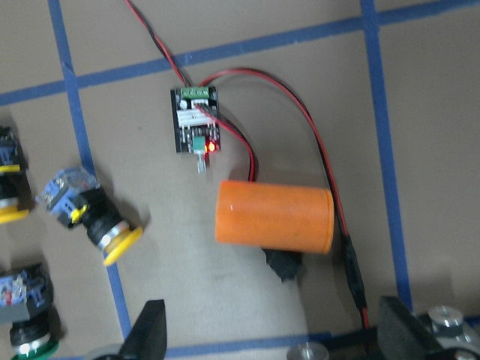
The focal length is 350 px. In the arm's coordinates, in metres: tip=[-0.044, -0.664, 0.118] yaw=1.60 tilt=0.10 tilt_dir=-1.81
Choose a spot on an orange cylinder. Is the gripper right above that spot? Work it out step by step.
Orange cylinder: pixel (264, 215)
Where the gripper would land: (272, 250)
Gap right in the image ~ -0.005 m
Gap up in the image ~ 0.027 m
Image right, in the arm's axes = (cos(yaw), sin(yaw)) = (cos(1.60), sin(1.60)) = (-0.029, 1.000)
Image up, in the arm's axes = (-sin(yaw), cos(yaw)) = (-1.000, -0.029)
Move = gap right * image right + gap up * image up = -0.005 * (-0.029, 1.000) + 0.027 * (-1.000, -0.029) = (-0.027, -0.006) m
New position = tip + move = (-0.044, -0.664) + (-0.027, -0.006) = (-0.071, -0.670) m
Distance to move = sqrt((-0.027)**2 + (-0.006)**2) = 0.028 m
Lined up (within 0.02 m)? 0.028 >= 0.02, so no
